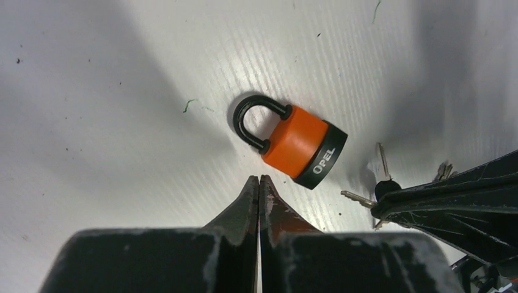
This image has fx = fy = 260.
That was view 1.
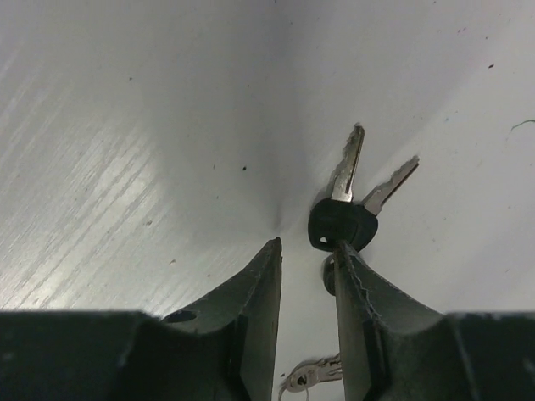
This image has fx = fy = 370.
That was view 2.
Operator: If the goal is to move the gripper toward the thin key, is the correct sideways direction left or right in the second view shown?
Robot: Right
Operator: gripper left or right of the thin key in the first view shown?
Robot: Left
